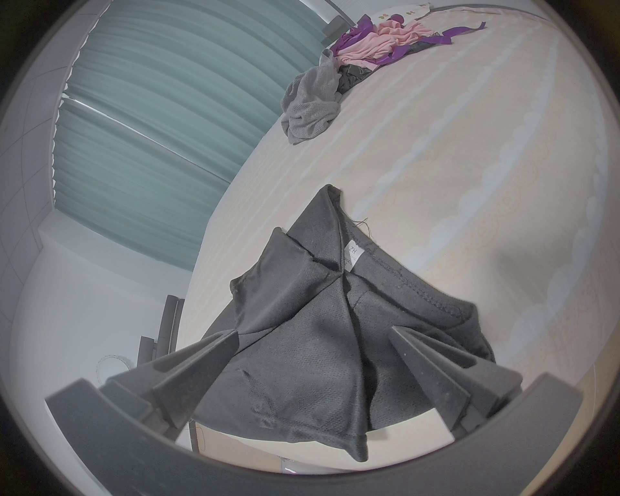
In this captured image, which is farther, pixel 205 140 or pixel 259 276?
pixel 205 140

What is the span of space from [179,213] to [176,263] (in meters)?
0.912

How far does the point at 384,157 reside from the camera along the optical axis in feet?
0.505

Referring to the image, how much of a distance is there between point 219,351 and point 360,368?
0.083m

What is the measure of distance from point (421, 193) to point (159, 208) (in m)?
2.239

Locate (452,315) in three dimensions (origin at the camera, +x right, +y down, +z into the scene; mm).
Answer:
(77, 36, 69)

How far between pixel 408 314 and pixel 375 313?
0.021 meters

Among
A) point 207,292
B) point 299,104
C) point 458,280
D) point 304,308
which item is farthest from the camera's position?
point 207,292

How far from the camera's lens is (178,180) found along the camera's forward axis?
4.339ft

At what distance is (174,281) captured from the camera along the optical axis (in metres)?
1.951

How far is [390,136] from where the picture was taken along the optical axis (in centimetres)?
15.7

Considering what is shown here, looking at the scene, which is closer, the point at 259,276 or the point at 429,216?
the point at 429,216

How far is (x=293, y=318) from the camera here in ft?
0.491

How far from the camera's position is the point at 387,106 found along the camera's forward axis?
0.578ft

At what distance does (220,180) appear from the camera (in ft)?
4.781

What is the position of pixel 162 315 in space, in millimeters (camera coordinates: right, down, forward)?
(-1979, 890, 1694)

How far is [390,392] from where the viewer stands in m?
0.071

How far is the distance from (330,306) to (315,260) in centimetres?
4.8

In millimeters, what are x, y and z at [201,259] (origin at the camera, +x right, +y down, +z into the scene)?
(-598, 58, 828)

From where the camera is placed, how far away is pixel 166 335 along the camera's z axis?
4.914 feet

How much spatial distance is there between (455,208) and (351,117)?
0.245m

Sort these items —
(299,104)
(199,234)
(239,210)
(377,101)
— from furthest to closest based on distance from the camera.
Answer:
1. (199,234)
2. (239,210)
3. (299,104)
4. (377,101)
